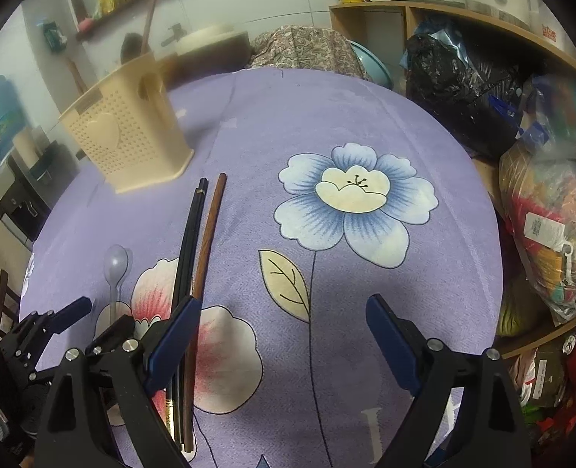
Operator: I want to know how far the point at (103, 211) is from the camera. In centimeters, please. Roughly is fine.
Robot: It's roughly 25cm from the lens.
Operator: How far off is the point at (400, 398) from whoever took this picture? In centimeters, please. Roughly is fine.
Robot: It's 9cm away.
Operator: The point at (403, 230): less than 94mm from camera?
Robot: no
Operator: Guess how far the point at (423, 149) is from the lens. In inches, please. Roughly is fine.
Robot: It's roughly 8in from the lens.
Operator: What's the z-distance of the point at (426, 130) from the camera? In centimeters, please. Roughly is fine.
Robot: About 23cm.
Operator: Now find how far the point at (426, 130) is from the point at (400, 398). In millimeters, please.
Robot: Close to 275mm.
